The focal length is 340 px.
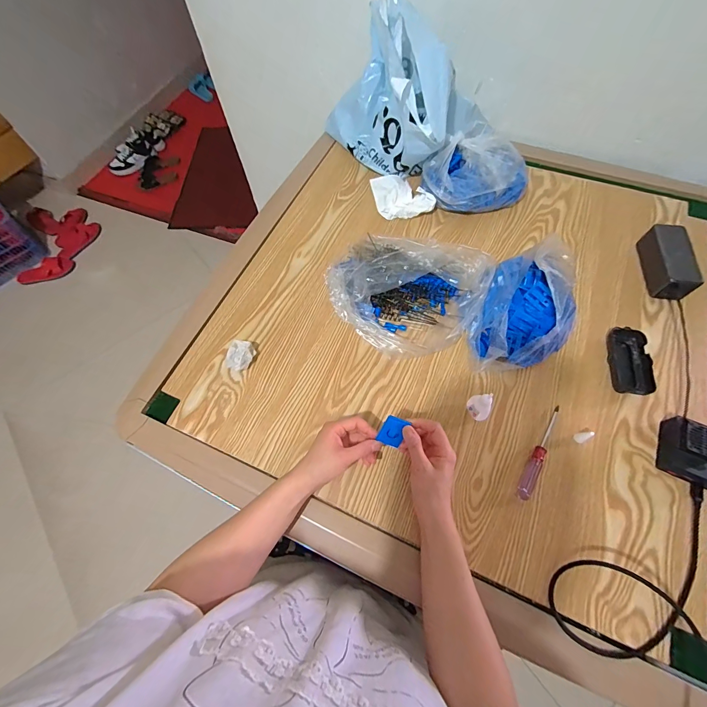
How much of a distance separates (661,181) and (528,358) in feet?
2.01

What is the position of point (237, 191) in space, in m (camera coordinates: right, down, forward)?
(-0.701, -0.983, 2.065)

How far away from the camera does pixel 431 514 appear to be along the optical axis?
414 millimetres

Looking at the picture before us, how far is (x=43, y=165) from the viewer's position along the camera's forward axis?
185.0 centimetres

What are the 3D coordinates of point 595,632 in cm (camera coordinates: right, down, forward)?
(29.3, 33.8, 41.3)

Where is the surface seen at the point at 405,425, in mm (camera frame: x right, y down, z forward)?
(69, 95, 451)

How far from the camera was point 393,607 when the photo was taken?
52.2 centimetres

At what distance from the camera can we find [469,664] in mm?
356

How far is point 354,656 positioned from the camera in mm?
338

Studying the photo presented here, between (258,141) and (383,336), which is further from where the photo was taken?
(258,141)

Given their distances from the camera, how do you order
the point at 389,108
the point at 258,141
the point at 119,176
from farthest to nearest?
1. the point at 119,176
2. the point at 258,141
3. the point at 389,108

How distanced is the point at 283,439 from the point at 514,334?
0.40 meters

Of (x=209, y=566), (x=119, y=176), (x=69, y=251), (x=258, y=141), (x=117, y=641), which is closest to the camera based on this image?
(x=117, y=641)

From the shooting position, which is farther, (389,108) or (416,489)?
(389,108)

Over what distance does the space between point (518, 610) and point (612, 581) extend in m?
0.14

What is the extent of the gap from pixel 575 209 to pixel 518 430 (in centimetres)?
49.6

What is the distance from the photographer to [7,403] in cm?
153.3

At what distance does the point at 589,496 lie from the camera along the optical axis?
46.9cm

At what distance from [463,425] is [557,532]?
177 mm

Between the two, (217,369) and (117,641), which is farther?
(217,369)

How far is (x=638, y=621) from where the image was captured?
0.41 m

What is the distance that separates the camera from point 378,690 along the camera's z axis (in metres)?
0.30

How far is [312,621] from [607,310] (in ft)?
2.13
